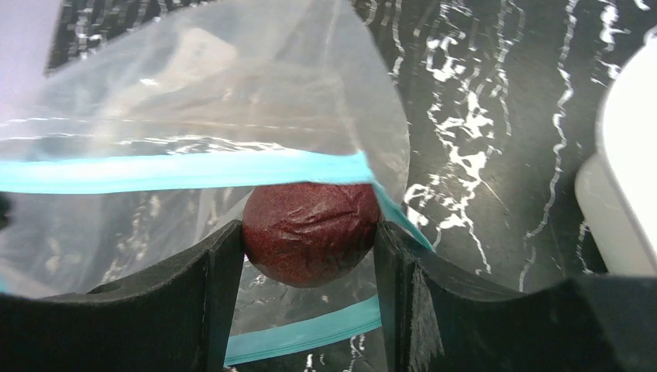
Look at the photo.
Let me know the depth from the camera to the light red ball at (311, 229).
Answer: About 0.124 m from the camera.
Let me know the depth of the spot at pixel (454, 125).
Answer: About 0.281 m from the camera.
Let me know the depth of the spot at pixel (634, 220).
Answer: About 0.119 m from the camera.
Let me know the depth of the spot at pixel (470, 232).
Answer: About 0.268 m from the camera.
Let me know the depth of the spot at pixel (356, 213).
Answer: About 0.129 m from the camera.
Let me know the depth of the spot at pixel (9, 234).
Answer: About 0.483 m from the camera.
